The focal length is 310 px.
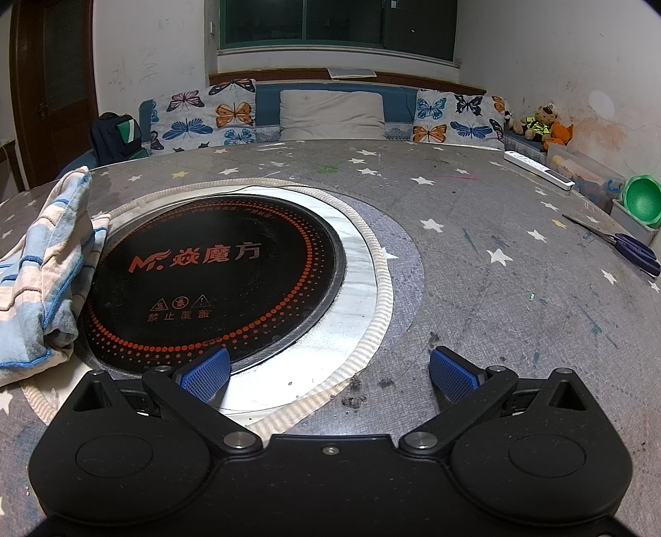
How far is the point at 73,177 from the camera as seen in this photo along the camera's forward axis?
175 mm

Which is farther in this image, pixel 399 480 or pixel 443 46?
pixel 443 46

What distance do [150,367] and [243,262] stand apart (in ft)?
0.354

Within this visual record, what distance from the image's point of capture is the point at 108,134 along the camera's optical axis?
38.45 inches

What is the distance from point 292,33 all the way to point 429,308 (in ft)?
8.771

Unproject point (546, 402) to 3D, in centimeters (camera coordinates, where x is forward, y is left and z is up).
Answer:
(6.0, -5.6, -3.3)

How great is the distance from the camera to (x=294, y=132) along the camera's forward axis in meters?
1.541

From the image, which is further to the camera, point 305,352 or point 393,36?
point 393,36

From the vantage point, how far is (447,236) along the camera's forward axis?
0.858ft

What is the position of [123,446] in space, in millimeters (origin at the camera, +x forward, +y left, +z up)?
(46, 43, -35)

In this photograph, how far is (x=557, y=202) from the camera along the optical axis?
372mm

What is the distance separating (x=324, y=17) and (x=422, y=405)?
2812 mm

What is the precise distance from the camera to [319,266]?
22.8 centimetres

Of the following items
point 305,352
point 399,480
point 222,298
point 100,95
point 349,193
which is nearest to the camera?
point 399,480

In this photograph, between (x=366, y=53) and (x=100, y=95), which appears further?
(x=366, y=53)

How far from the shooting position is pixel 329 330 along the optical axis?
17.9cm

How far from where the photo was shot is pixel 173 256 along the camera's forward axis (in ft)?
0.762

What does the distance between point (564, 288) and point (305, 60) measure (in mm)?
2487

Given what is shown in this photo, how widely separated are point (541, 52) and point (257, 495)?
2378 millimetres

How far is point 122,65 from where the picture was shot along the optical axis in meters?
1.280

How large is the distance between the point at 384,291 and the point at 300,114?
1.611m

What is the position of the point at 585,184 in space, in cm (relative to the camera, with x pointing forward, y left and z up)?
(110.4, -127.6, 45.4)

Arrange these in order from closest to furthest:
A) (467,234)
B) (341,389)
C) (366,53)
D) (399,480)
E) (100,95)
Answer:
1. (399,480)
2. (341,389)
3. (467,234)
4. (100,95)
5. (366,53)
